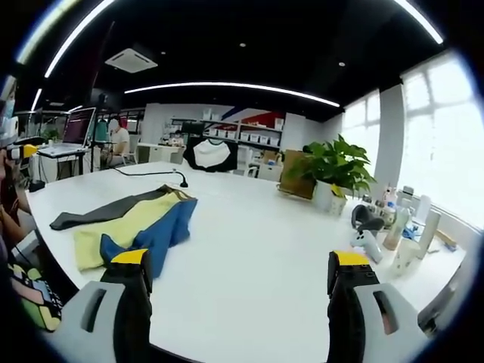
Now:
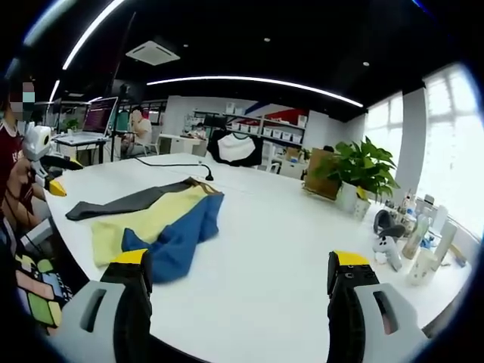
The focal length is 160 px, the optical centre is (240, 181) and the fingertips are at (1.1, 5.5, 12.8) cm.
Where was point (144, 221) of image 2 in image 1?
[119, 228]
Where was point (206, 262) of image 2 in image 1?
[180, 265]
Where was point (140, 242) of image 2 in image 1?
[117, 248]
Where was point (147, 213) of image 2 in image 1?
[122, 221]
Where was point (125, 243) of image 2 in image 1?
[102, 249]
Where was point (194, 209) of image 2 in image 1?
[167, 214]
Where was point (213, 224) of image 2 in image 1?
[185, 229]
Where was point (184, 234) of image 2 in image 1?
[156, 238]
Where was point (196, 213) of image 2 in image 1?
[168, 219]
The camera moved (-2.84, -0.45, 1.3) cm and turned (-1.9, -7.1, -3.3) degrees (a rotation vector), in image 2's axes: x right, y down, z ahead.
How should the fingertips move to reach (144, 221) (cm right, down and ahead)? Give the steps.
Same point in image 1: (119, 228)
Lens distortion: too large to triangulate
Depth ≈ 25.8 cm
Right of the camera ≈ -18.4 cm
Down from the camera ≈ 7.8 cm
From the fingertips = (right, down, depth) − fingertips = (-18.4, 7.8, 25.8) − (1.1, 5.5, 12.8) = (-19.5, 2.3, 13.0) cm
Is that point where the fingertips would close? no
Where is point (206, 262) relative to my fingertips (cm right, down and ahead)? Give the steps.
Same point in image 1: (180, 265)
Lens distortion: too large to triangulate
Depth ≈ 23.4 cm
Right of the camera ≈ -5.5 cm
Down from the camera ≈ 13.4 cm
From the fingertips = (right, down, depth) − fingertips = (-5.5, 13.4, 23.4) − (1.1, 5.5, 12.8) = (-6.6, 7.9, 10.6) cm
Is that point where the fingertips would close? no
